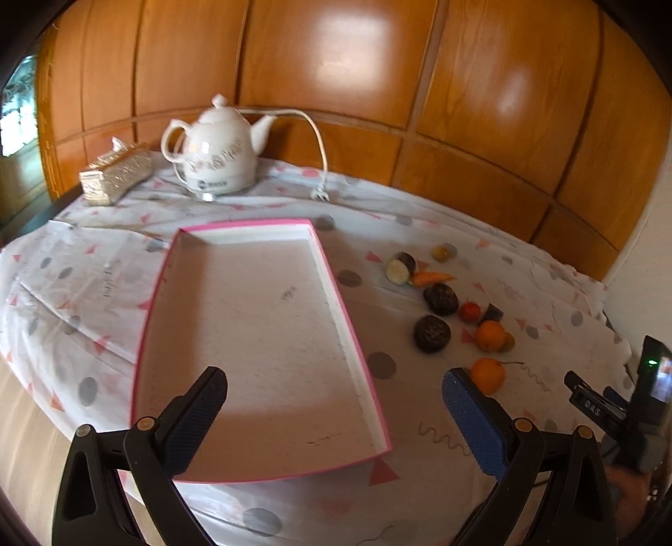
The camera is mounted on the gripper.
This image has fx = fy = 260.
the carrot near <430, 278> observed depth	30.3cm
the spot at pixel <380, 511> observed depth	13.3cm
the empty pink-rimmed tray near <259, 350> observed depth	21.3cm
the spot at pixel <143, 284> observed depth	24.4cm
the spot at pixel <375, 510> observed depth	13.4cm
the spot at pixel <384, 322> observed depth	26.6cm
